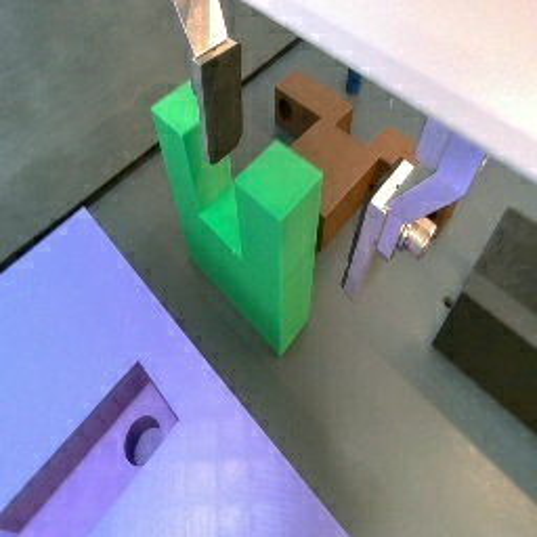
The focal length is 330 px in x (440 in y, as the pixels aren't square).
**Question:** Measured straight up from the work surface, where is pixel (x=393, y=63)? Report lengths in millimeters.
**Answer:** 166mm

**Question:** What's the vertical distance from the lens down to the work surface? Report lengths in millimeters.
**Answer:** 202mm

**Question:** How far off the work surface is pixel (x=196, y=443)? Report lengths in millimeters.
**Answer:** 53mm

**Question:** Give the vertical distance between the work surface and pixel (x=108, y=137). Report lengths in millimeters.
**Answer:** 26mm

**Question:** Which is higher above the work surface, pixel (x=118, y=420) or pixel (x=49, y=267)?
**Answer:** pixel (x=49, y=267)

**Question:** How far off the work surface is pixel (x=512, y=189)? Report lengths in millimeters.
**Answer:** 0mm

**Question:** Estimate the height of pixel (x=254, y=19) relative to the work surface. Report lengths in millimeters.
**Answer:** 37mm

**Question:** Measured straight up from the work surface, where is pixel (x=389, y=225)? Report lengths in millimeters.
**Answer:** 120mm

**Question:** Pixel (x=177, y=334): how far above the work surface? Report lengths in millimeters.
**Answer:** 54mm

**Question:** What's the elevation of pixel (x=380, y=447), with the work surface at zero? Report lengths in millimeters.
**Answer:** 0mm

